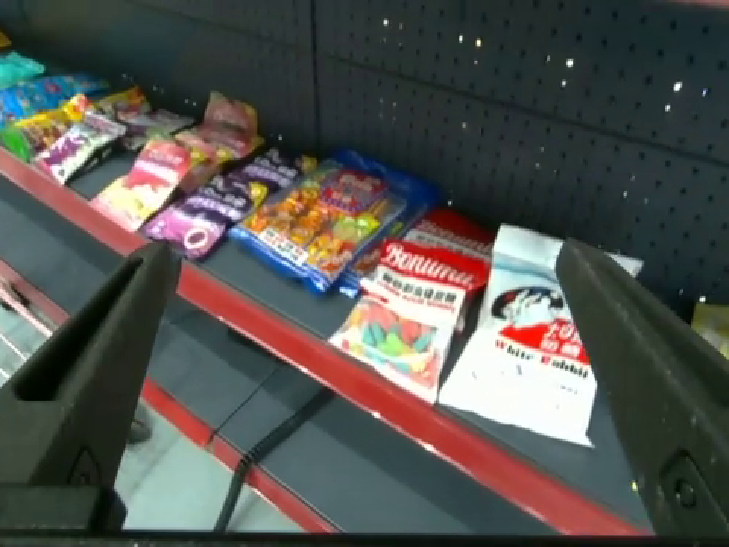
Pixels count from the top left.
**Question:** Estimate the true distance between the surface at column 84, row 142 and the surface at column 251, row 520. No need to be exact.
**Answer:** about 709 millimeters

**Question:** Estimate the true distance between the surface at column 22, row 423 and the surface at column 28, row 318. No need to be exact.
**Answer:** about 1285 millimeters

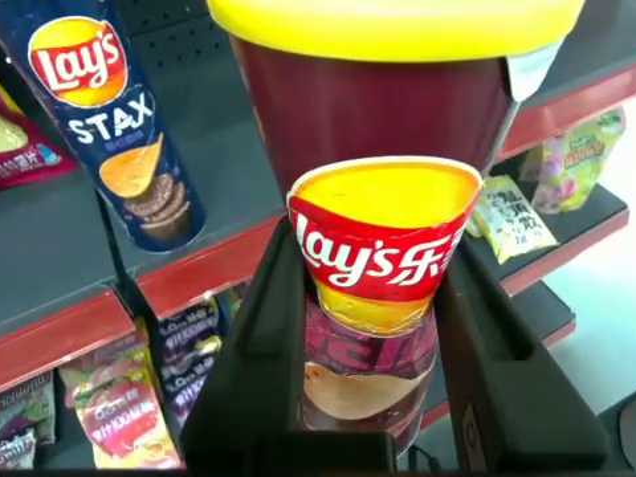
**Question:** Estimate the true distance between the surface at column 253, row 248 and the surface at column 127, row 135. No need to be exact.
**Answer:** about 131 millimeters

**Question:** Estimate the true distance between the surface at column 98, row 274 and the surface at column 543, row 153. No need to be exact.
**Answer:** about 763 millimeters

